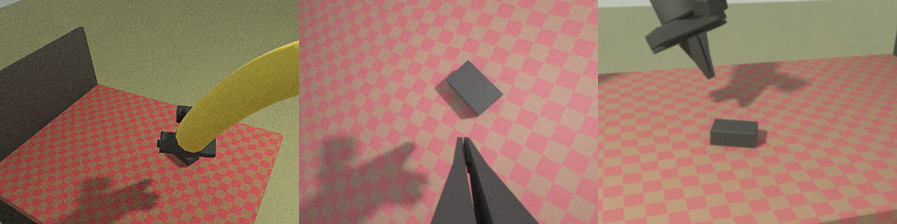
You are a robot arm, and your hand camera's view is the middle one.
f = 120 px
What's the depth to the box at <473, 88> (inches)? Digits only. 6.3
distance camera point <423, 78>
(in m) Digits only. 0.203
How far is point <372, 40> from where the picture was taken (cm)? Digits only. 23.4
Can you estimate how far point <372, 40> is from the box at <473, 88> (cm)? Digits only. 22.4
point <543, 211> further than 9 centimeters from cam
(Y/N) Y.
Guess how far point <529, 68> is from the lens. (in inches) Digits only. 6.8
